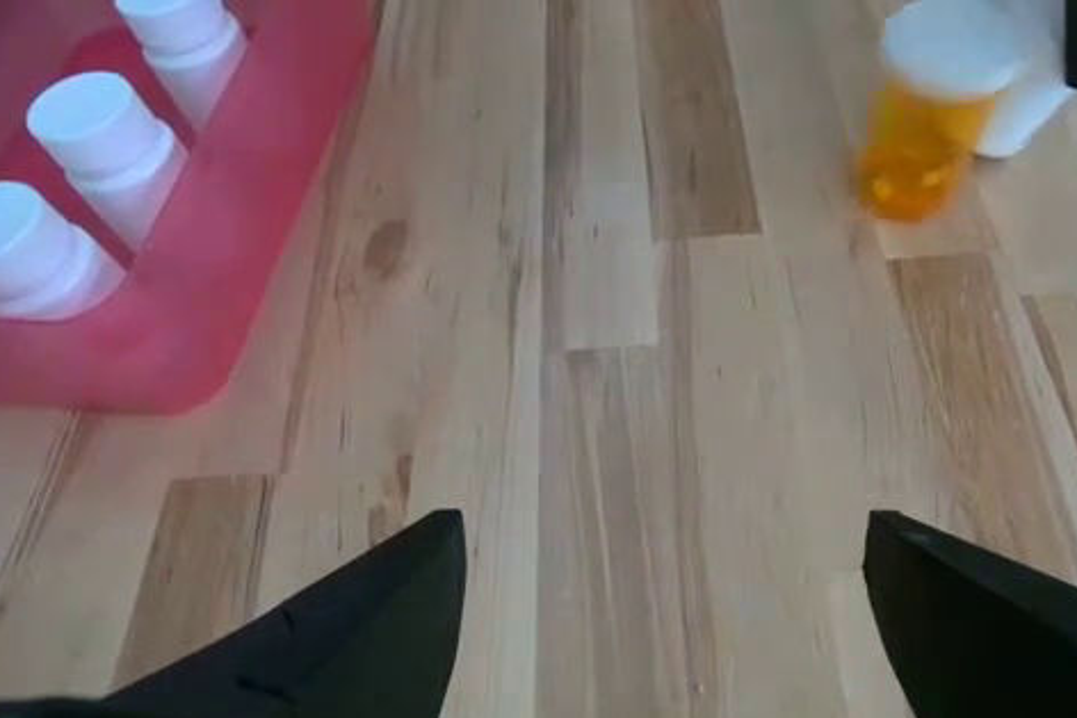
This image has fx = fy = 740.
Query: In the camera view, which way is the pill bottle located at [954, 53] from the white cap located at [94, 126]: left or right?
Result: right
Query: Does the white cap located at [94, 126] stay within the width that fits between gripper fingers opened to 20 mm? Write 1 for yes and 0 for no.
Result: 0
